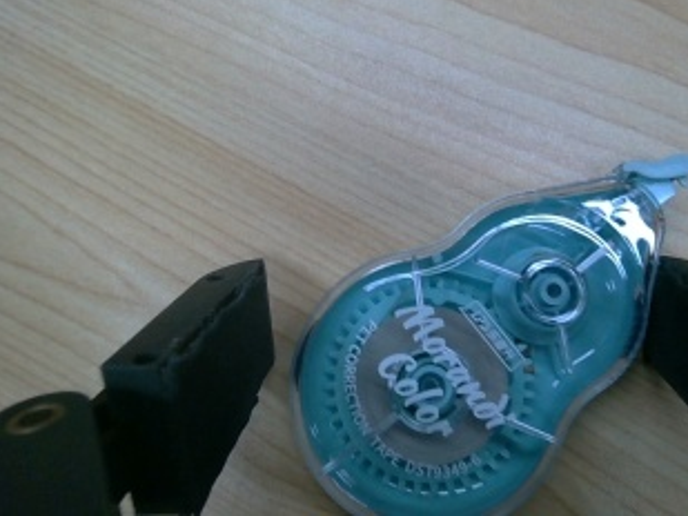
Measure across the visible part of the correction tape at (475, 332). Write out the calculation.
Actual size ≈ 6.8 cm
Edge pixels: (305, 452), (651, 283)
Apparent size = √((651 − 305)² + (452 − 283)²) = 385 px
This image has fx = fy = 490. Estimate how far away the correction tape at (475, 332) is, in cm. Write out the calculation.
Distance from the camera = focal length × actual size / apparent size = 490 × 6.8 / 385 = 8.7 cm
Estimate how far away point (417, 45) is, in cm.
11.3
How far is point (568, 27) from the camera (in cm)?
11.4
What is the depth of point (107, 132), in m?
0.109
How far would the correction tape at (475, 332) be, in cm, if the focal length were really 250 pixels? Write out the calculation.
Distance from the camera = focal length × actual size / apparent size = 250 × 6.8 / 385 = 4.4 cm
